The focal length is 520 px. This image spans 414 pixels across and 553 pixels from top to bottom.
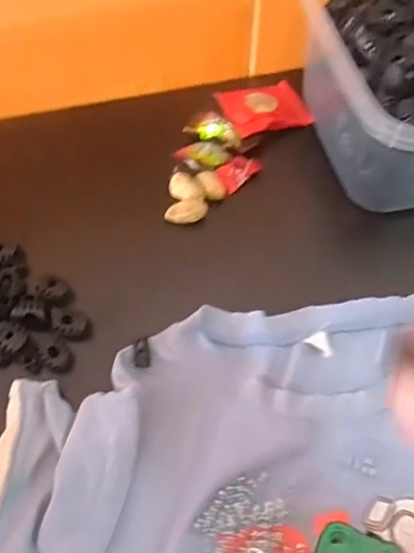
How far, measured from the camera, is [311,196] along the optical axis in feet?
1.40

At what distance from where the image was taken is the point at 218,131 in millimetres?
383

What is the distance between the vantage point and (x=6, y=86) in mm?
396

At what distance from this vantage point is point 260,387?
11.65 inches

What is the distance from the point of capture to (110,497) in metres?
0.27

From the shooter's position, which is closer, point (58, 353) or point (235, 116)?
point (58, 353)

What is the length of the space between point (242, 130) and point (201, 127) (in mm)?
30

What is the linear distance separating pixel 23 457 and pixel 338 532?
0.566ft

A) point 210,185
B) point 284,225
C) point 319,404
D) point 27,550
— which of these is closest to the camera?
point 27,550

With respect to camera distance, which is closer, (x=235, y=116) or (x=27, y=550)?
(x=27, y=550)

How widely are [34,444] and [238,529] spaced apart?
0.12m

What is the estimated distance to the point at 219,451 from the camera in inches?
10.92

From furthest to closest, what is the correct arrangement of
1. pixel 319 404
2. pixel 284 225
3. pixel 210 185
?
pixel 284 225
pixel 210 185
pixel 319 404

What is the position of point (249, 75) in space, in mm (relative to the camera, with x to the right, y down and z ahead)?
(34, -161, 426)

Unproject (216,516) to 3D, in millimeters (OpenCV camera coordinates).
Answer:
(5, 126, 267)

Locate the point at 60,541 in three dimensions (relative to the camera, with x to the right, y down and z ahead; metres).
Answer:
(-0.074, 0.134, 0.257)

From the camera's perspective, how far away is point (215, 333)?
31.3cm

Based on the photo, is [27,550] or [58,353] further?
[58,353]

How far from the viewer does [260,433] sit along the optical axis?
0.28m

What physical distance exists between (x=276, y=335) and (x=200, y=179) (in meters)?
0.12

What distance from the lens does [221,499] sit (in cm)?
27.0

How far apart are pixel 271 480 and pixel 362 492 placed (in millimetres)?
49

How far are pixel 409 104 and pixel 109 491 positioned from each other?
277mm
